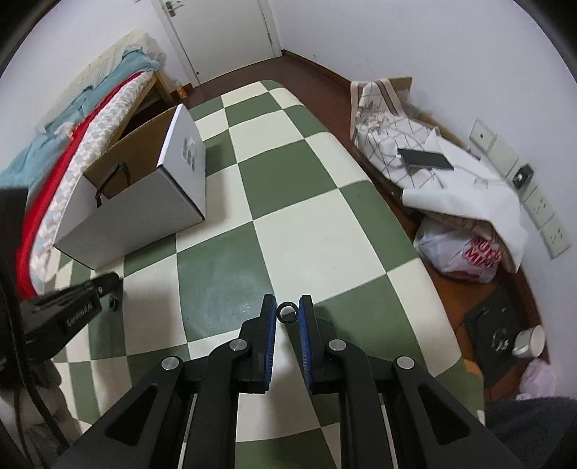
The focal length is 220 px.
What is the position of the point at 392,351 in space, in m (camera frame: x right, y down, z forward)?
(0.066, 0.067, 0.117)

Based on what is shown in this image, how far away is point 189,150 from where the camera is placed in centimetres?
18.4

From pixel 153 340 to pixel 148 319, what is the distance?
0.02 meters

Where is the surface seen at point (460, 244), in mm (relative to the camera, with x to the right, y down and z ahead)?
(423, -1, 422)

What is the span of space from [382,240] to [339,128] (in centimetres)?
93.9

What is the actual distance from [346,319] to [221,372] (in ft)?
0.31

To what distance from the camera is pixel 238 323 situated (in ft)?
0.48

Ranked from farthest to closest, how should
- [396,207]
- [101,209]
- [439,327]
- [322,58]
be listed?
[322,58]
[396,207]
[101,209]
[439,327]

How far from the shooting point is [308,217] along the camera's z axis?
17.2 cm

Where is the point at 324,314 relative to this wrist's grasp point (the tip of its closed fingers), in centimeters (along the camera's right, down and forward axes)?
(2.3, 0.8, 0.8)

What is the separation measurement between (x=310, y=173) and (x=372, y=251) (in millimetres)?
91

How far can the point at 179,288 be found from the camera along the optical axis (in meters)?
0.17

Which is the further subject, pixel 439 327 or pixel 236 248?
pixel 236 248

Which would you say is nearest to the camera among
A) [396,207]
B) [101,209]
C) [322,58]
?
[101,209]

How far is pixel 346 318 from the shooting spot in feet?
0.44

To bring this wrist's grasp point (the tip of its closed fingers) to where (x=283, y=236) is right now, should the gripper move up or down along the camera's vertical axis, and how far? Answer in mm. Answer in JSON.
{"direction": "up", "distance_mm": 43}

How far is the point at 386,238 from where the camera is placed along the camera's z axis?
0.499ft

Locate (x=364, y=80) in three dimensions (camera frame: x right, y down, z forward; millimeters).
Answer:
(391, -837, 851)

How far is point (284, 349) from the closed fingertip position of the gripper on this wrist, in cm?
3.0

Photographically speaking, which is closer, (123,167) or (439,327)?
(439,327)

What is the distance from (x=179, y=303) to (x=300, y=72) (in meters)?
1.80

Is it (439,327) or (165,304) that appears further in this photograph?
(165,304)

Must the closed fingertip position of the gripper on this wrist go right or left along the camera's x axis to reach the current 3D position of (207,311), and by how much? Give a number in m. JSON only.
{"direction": "left", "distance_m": 0.061}

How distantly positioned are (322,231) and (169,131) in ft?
0.51

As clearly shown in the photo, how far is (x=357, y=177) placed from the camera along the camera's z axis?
18.2 centimetres

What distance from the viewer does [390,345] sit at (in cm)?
11.9

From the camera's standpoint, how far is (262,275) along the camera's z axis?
0.16 metres
